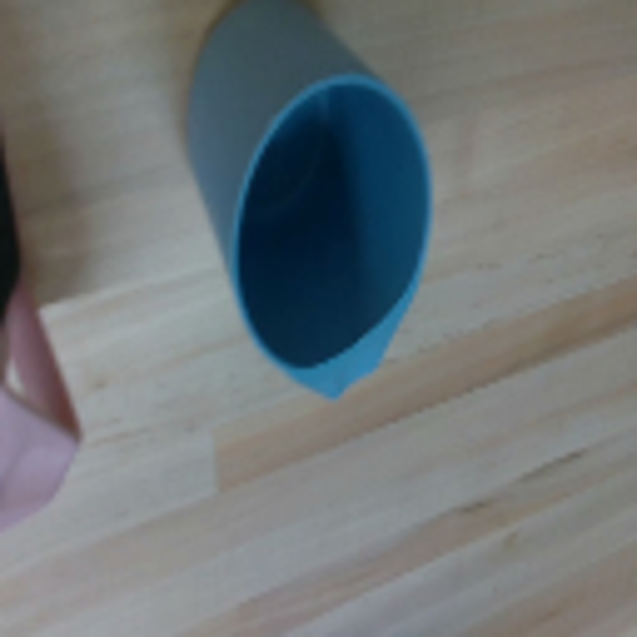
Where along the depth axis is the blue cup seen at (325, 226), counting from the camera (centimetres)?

30.3cm.

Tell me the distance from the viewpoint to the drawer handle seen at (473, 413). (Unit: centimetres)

I don't see any drawer handle in this image.

